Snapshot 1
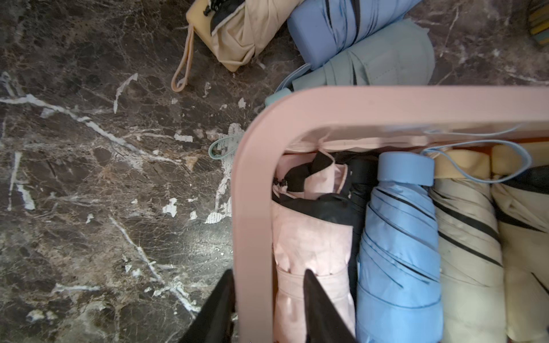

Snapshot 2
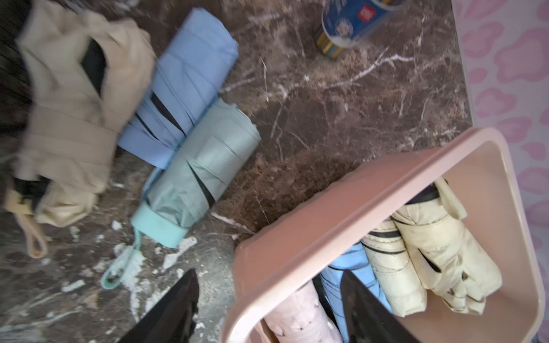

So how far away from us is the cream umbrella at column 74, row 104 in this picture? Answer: I'd say 6.0 inches.
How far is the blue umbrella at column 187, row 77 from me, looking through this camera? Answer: Roughly 7.7 inches from the viewpoint.
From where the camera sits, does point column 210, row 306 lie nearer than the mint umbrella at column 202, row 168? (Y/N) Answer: N
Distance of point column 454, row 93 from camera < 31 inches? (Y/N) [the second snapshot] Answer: Y
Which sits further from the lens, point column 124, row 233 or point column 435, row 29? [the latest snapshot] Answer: Point column 435, row 29, I'd say.
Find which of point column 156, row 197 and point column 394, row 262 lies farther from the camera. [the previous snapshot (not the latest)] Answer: Point column 156, row 197 is the more distant one.
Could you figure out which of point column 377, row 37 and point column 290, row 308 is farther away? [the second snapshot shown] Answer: Point column 377, row 37, by depth.
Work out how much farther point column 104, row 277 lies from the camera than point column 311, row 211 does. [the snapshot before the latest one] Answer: 2.1 inches.
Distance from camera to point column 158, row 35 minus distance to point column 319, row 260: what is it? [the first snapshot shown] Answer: The gap is 1.6 inches.
